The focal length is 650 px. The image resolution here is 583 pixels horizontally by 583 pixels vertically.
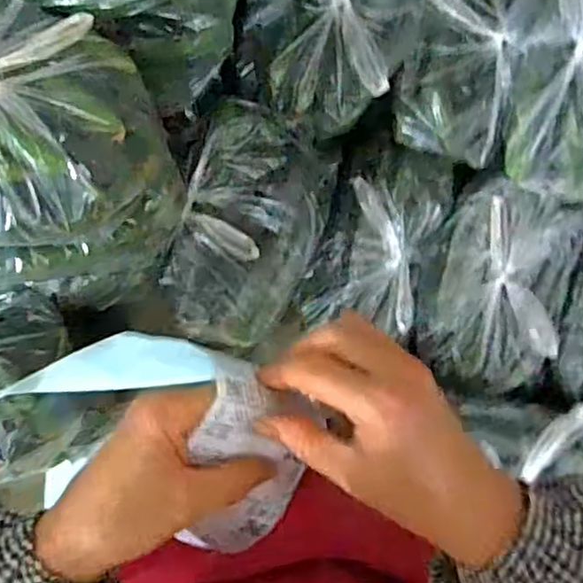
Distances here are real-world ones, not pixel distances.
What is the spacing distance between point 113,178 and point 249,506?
1.275 ft

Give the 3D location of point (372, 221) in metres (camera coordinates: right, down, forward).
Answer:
(0.129, -0.116, 1.049)

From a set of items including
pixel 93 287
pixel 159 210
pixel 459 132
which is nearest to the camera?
pixel 159 210

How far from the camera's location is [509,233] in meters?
1.00

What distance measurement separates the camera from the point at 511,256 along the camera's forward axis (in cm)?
100.1

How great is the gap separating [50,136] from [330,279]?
589 mm

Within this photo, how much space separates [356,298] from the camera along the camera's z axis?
1068mm

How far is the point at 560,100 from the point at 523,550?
768mm

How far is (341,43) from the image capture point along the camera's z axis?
88.3 centimetres

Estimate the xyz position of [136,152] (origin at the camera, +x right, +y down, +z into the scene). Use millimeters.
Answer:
(-161, -145, 652)

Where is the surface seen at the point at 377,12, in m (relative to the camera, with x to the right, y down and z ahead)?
(0.120, -0.388, 0.874)

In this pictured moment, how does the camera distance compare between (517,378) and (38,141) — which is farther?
(517,378)

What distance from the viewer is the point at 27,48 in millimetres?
602

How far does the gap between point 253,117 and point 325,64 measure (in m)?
0.14

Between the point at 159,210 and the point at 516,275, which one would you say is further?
the point at 516,275

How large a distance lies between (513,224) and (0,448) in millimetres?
789

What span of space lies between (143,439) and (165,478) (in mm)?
20

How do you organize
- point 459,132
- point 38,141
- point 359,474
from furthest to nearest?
1. point 459,132
2. point 38,141
3. point 359,474

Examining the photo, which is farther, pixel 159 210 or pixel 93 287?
pixel 93 287

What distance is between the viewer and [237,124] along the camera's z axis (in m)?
0.96

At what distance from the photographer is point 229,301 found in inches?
38.57

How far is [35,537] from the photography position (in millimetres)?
291

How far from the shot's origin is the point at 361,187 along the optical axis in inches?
41.12
